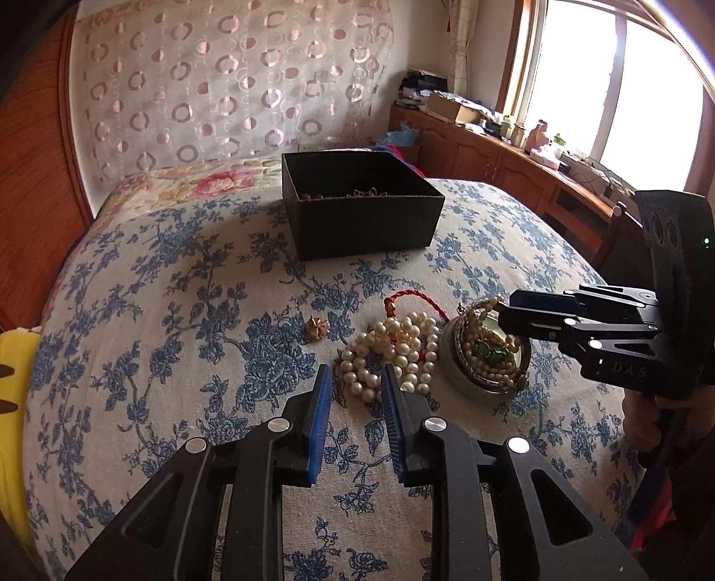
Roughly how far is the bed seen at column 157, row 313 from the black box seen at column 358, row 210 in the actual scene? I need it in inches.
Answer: 6.9 inches.
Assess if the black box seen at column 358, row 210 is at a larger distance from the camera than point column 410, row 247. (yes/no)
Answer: No.
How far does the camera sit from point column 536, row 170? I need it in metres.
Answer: 1.011 metres.
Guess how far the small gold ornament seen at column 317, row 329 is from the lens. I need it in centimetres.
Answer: 17.5 centimetres.
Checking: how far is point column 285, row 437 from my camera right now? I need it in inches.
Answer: 2.9 inches.
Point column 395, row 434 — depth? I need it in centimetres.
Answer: 7.8 centimetres.
